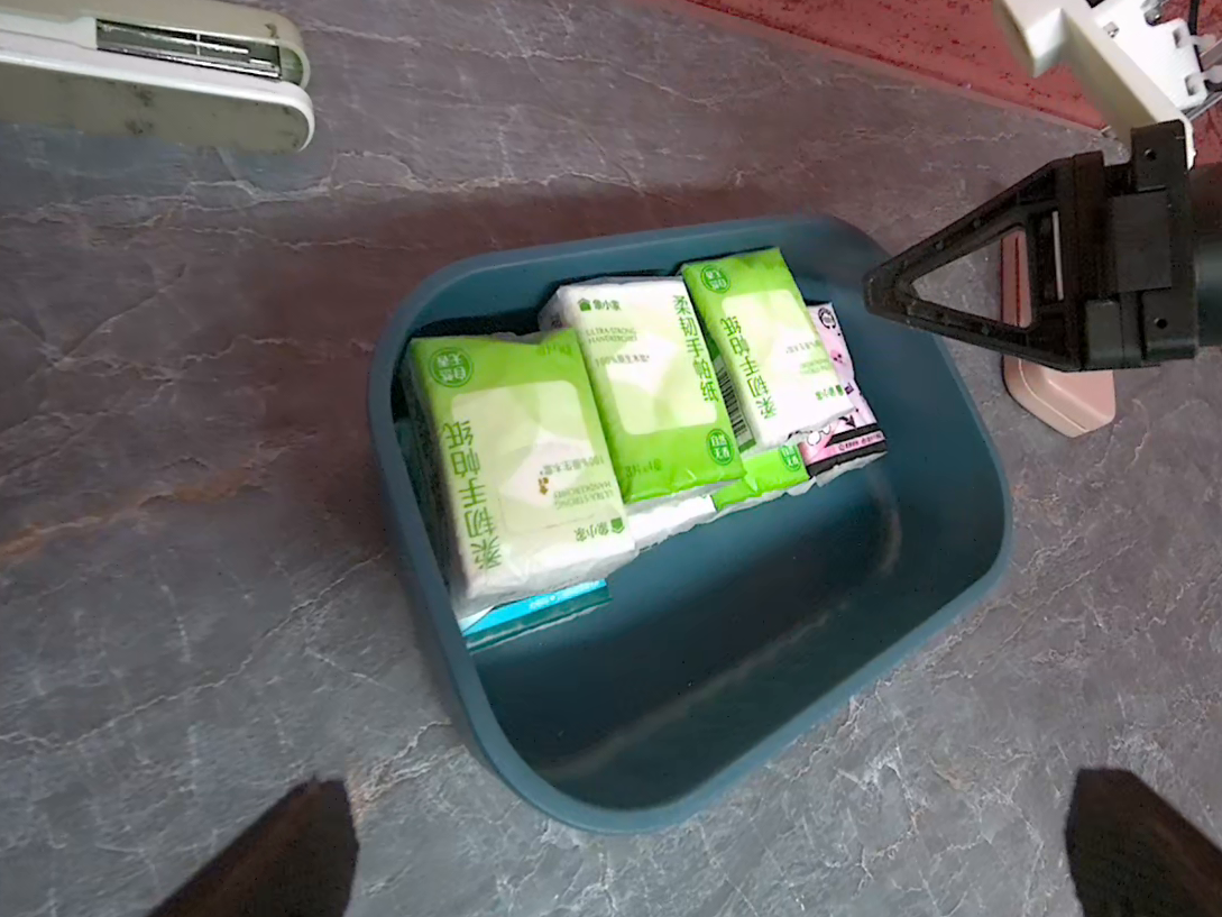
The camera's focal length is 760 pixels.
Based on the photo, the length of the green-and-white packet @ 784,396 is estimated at 7.3 cm.
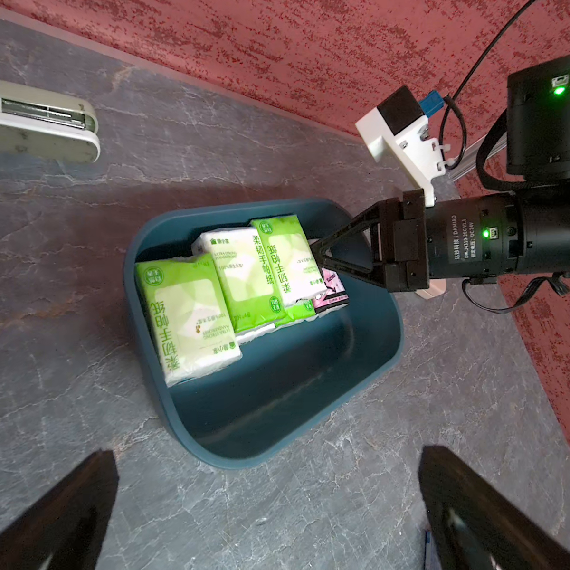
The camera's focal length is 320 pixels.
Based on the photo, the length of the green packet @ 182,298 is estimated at 7.3 cm.
